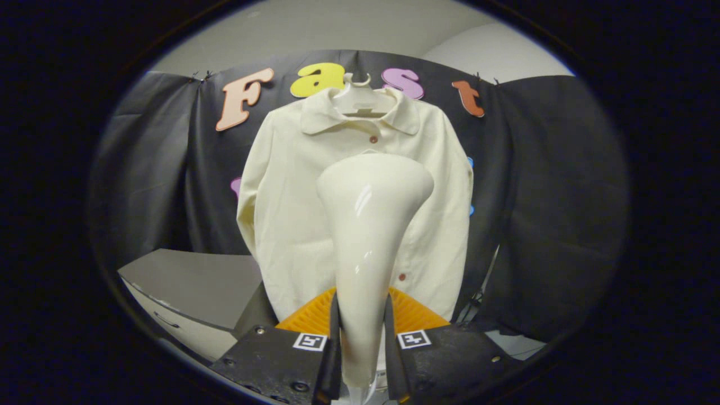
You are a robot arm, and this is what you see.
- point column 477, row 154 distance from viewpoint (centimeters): 71.3
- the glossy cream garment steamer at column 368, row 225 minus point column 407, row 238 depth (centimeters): -18.8
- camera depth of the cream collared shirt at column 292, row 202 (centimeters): 27.0
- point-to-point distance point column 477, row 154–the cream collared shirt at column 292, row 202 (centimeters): 83.6
